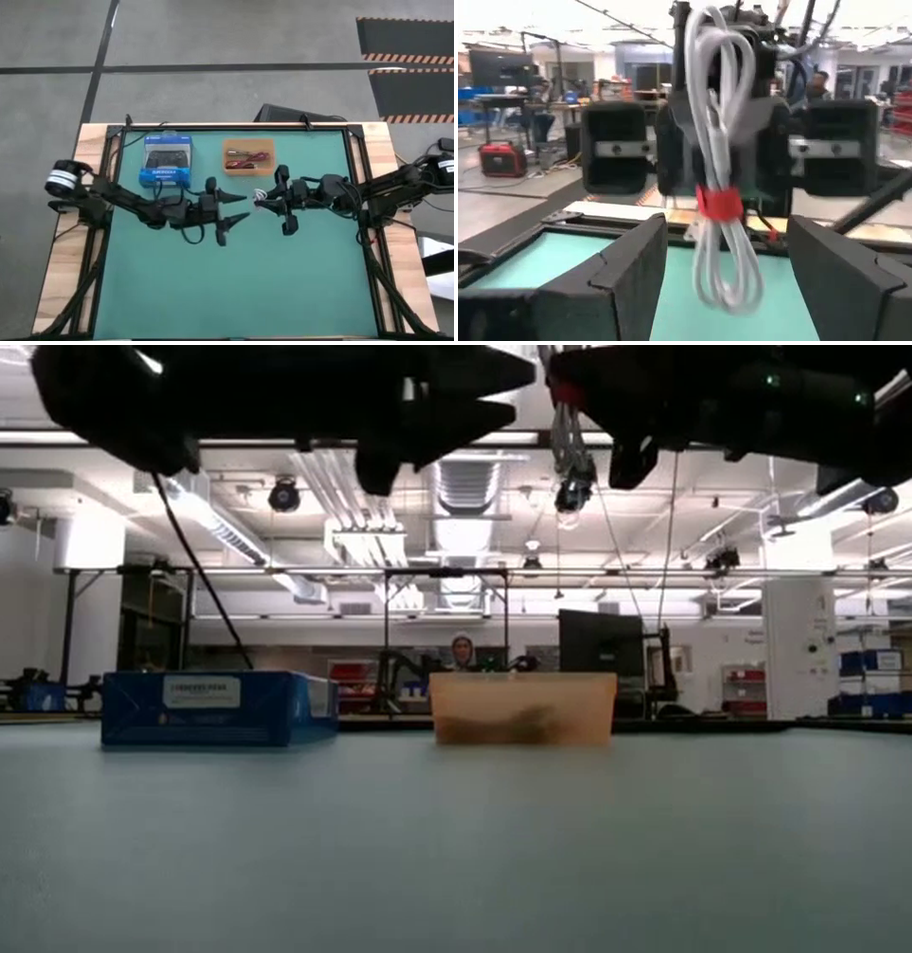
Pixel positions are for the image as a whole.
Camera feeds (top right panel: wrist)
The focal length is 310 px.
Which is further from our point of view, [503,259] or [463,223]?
[463,223]

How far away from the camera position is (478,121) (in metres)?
4.58

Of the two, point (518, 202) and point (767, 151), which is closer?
point (767, 151)

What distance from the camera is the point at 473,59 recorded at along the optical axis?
4.01 meters

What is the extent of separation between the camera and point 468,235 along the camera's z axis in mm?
2304

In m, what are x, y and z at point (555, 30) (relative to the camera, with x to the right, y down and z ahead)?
(-1.953, -2.117, 4.738)

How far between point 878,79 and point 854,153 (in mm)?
5424

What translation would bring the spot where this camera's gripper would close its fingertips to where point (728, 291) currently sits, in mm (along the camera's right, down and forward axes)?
(4, 36, 32)

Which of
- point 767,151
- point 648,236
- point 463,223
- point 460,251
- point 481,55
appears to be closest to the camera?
point 648,236

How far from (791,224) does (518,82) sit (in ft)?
15.61

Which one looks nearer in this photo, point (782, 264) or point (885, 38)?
point (782, 264)

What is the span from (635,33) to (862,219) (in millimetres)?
4981

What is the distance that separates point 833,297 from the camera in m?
0.07

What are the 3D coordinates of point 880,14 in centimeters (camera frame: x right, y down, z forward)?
(284.5, -226.7, 428.7)

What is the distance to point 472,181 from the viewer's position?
348.2 centimetres

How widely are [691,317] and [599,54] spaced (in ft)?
16.71

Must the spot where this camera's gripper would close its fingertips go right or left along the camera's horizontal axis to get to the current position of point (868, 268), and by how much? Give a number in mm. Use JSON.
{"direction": "right", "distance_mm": 25}

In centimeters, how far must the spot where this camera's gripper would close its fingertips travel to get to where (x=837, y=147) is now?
12.5

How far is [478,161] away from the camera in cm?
416.5

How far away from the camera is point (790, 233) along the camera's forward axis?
0.339ft

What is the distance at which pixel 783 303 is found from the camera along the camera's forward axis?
15.89 inches

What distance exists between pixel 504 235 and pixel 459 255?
209.3 cm

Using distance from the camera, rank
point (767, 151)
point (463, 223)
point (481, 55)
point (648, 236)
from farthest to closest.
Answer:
1. point (481, 55)
2. point (463, 223)
3. point (767, 151)
4. point (648, 236)

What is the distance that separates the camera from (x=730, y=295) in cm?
14.0

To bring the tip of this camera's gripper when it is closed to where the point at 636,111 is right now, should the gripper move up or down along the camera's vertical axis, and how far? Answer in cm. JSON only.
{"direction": "up", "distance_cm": 6.0}

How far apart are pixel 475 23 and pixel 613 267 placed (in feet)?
19.11

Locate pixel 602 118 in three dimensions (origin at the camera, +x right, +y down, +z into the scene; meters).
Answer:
(-0.056, -0.035, 0.210)
